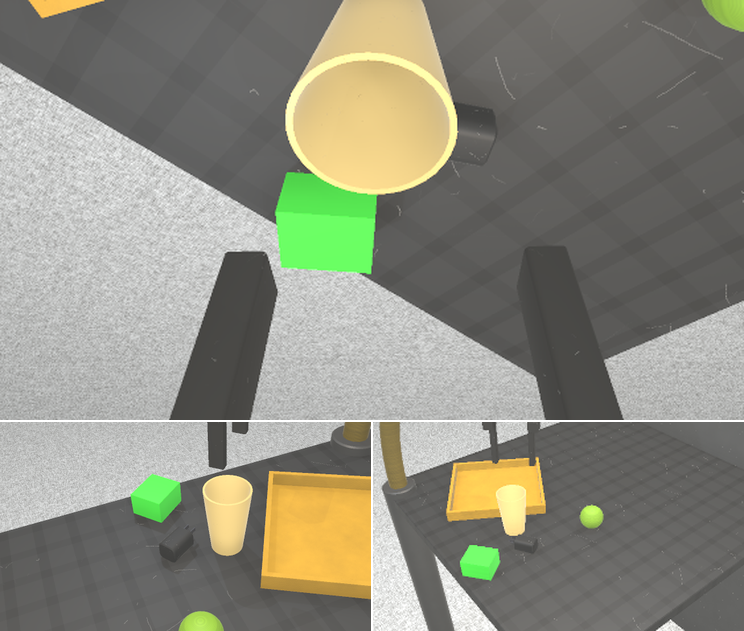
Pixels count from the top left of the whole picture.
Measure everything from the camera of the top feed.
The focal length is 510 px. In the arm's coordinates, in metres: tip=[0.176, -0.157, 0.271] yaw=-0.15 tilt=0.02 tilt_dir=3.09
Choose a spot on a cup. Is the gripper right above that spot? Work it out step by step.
Cup: at (370, 101)
Going straight down, the gripper lands at: (404, 11)
Error right in the image ≈ -0.019 m
Error up in the image ≈ -0.031 m
Image right, in the arm's axes = (cos(yaw), sin(yaw)) = (cos(-0.15), sin(-0.15)) = (0.989, -0.149)
Image up, in the arm's axes = (-sin(yaw), cos(yaw)) = (0.149, 0.989)
Move = error right * image right + error up * image up = -0.019 * (0.989, -0.149) + (-0.031) * (0.149, 0.989) = (-0.023, -0.028) m
Goal = tip + move = (0.176, -0.157) + (-0.023, -0.028) = (0.153, -0.185) m
Length of the move = sqrt((-0.023)^2 + (-0.028)^2) = 0.036 m
Lined up (within 0.02 m)? 0.036 >= 0.02, so no
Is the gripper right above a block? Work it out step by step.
Block: at (324, 225)
Going straight down, the gripper lands at: (404, 11)
Error right in the image ≈ -0.057 m
Error up in the image ≈ -0.132 m
Image right, in the arm's axes = (cos(yaw), sin(yaw)) = (cos(-0.15), sin(-0.15)) = (0.989, -0.149)
Image up, in the arm's axes = (-sin(yaw), cos(yaw)) = (0.149, 0.989)
Move = error right * image right + error up * image up = -0.057 * (0.989, -0.149) + (-0.132) * (0.149, 0.989) = (-0.076, -0.122) m
Goal = tip + move = (0.176, -0.157) + (-0.076, -0.122) = (0.100, -0.279) m
Length of the move = sqrt((-0.076)^2 + (-0.122)^2) = 0.144 m
Lined up (within 0.02 m)? 0.144 >= 0.02, so no
